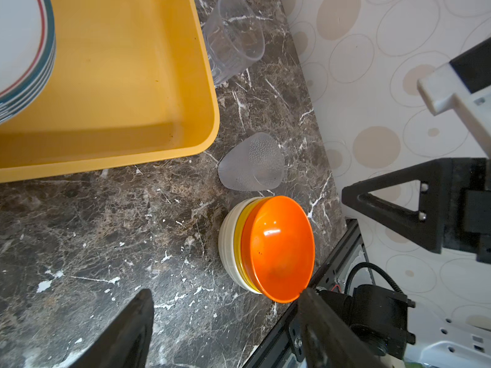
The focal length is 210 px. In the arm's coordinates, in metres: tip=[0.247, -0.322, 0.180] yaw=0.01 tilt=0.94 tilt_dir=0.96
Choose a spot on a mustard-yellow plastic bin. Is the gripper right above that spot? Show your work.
Mustard-yellow plastic bin: pixel (124, 107)
Going straight down, the gripper lands at: (125, 267)
Error right in the picture ≈ -0.020 m
Error up in the picture ≈ 0.170 m
Picture right, in the arm's axes = (cos(yaw), sin(yaw)) = (cos(0.01), sin(0.01)) = (1.000, 0.010)
Picture up, in the arm's axes = (-sin(yaw), cos(yaw)) = (-0.010, 1.000)
Move = error right · picture right + error up · picture up = -0.020 · (1.000, 0.010) + 0.170 · (-0.010, 1.000) = (-0.022, 0.170) m
Goal = tip + move = (0.247, -0.322) + (-0.022, 0.170) = (0.225, -0.152) m
Length of the move = √((-0.022)² + 0.170²) = 0.171 m
Lined up (within 0.02 m)? 0.171 ≥ 0.02, so no
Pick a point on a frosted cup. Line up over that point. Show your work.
Frosted cup: pixel (252, 166)
Going straight down, the gripper lands at: (125, 267)
Error right in the picture ≈ 0.116 m
Error up in the picture ≈ 0.109 m
Picture right, in the arm's axes = (cos(yaw), sin(yaw)) = (cos(0.01), sin(0.01)) = (1.000, 0.010)
Picture up, in the arm's axes = (-sin(yaw), cos(yaw)) = (-0.010, 1.000)
Move = error right · picture right + error up · picture up = 0.116 · (1.000, 0.010) + 0.109 · (-0.010, 1.000) = (0.115, 0.110) m
Goal = tip + move = (0.247, -0.322) + (0.115, 0.110) = (0.362, -0.212) m
Length of the move = √(0.115² + 0.110²) = 0.159 m
Lined up before the move (within 0.02 m)? 0.159 ≥ 0.02, so no
